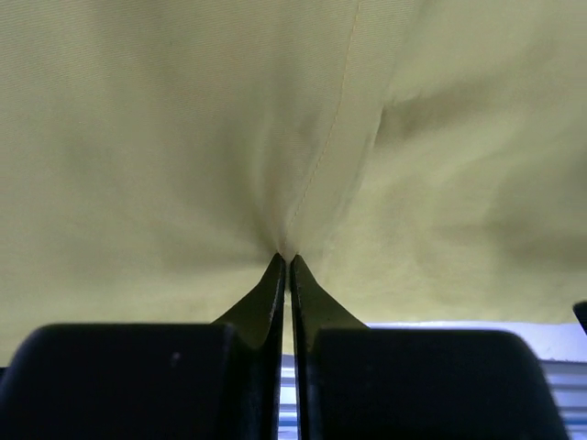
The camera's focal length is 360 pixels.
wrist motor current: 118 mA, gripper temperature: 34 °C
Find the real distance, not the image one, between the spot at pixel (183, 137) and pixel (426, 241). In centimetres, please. 11.7
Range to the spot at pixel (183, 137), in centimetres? 13.1
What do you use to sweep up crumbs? A broom and dustpan
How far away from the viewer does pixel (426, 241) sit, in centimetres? 17.0
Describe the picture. Two black gripper fingers meet at a piece of yellowish-tan cloth with a stitched seam, with pale stripes showing behind at the bottom.
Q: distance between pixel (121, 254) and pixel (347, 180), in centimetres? 10.0
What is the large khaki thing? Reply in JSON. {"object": "fabric"}
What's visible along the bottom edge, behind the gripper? Pale, bluish-white horizontal stripes
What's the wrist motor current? The wrist motor current is 118 mA.
